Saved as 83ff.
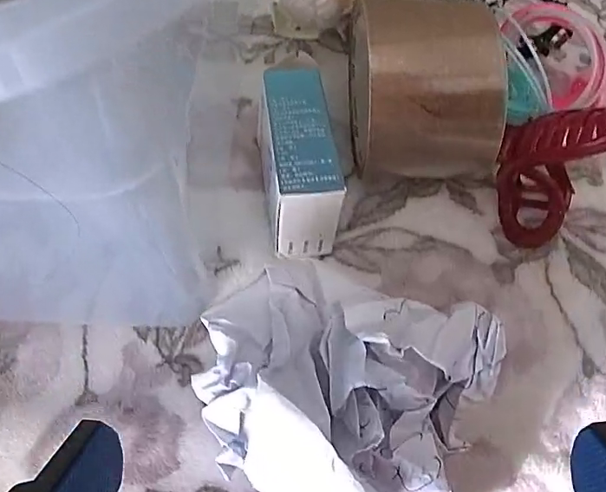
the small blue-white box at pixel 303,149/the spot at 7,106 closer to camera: The spot at 7,106.
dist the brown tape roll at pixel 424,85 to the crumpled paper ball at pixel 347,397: 11.9 centimeters.
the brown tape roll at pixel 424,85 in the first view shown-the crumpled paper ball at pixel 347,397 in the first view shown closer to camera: The crumpled paper ball.
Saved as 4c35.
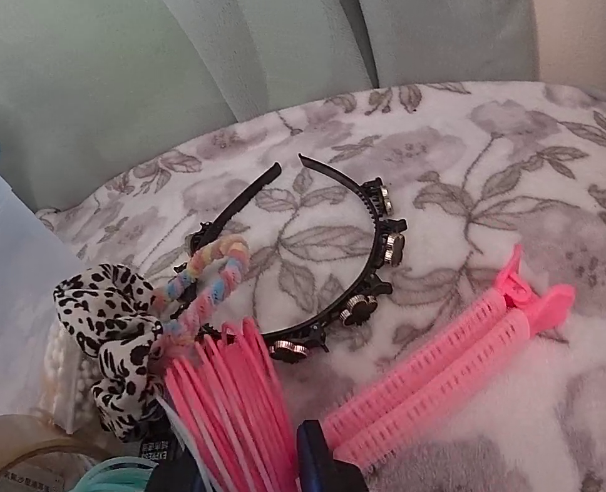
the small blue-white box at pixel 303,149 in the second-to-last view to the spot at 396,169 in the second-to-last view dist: 4.1 centimeters.
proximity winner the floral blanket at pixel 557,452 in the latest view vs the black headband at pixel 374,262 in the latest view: The floral blanket.
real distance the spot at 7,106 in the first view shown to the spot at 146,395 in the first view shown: 14.1 centimeters.
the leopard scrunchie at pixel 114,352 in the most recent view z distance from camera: 11.9 centimeters.
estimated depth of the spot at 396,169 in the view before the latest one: 21.6 centimeters.
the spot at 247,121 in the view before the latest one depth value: 27.2 centimeters.
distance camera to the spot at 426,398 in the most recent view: 11.4 centimeters.
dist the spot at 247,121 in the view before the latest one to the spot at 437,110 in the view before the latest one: 11.2 centimeters.
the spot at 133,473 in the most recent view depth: 10.5 centimeters.
